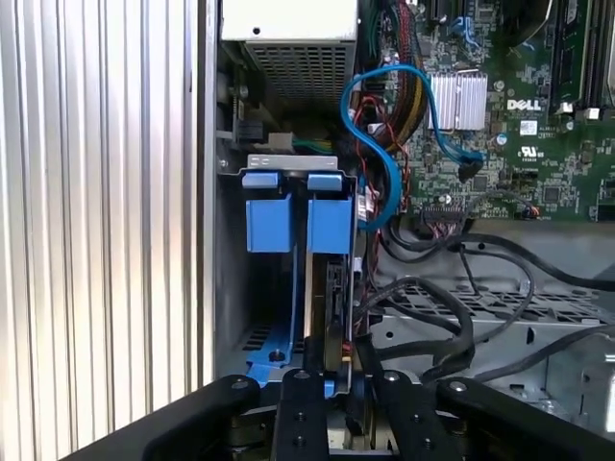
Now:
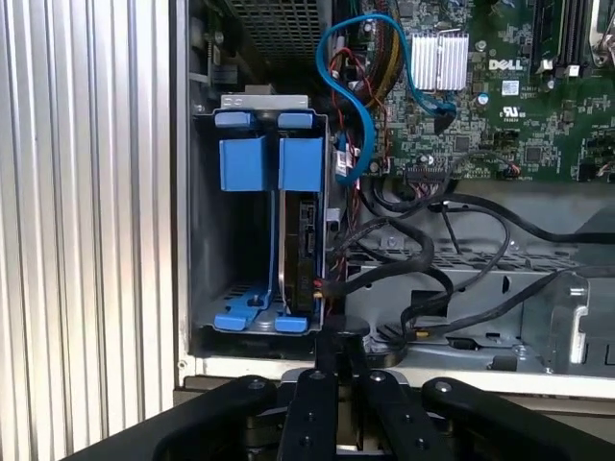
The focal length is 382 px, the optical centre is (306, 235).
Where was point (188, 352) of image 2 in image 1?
hidden
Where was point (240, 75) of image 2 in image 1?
[265, 128]
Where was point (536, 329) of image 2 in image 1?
[563, 382]
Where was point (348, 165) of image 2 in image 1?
[368, 209]
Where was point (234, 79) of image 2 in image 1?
[260, 134]
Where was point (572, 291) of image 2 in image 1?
[607, 357]
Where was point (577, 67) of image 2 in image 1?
[596, 110]
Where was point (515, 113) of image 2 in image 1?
[533, 153]
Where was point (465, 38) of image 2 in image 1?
[484, 79]
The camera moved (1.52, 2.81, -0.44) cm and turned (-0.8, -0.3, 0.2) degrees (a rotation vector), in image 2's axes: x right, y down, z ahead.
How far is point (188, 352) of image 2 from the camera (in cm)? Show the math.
In image 1: hidden, so can't triangulate
Depth ≈ 19.1 cm
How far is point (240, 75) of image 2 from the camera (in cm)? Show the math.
In image 1: (265, 128)
Lens distortion: small
Without the rotation = (265, 128) rotated by (0.8, 0.3, -0.2) degrees = (266, 122)
Disparity in y = 122 - 75 = 47 px
Pixels from centre = 122 - 235 = -113 px
Depth = (focal length · move down - pixels from centre · move ahead) / disparity = (382 · 2.81 - (-113) · (-0.44)) / 47 = (1073.42 - 49.72) / 47 = 1023.7 / 47 = 21.8 cm
